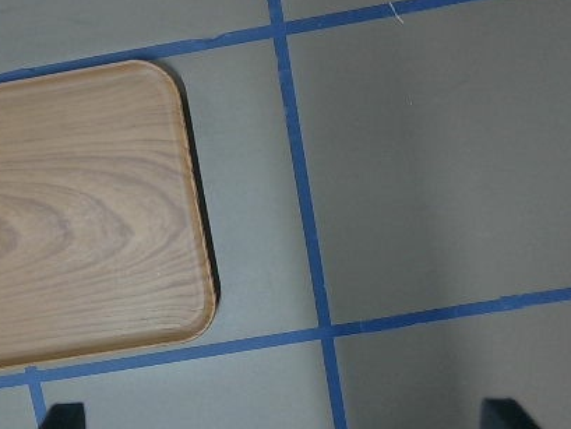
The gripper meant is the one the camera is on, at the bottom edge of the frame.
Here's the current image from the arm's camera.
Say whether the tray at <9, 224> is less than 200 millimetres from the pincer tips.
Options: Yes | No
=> No
